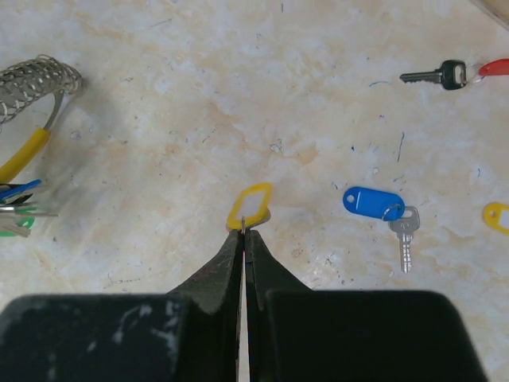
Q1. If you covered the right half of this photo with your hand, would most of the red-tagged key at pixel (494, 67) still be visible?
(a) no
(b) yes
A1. (a)

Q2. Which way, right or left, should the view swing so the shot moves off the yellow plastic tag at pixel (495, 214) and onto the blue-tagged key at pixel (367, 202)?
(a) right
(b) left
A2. (b)

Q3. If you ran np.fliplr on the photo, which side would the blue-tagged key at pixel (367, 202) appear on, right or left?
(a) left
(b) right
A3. (a)

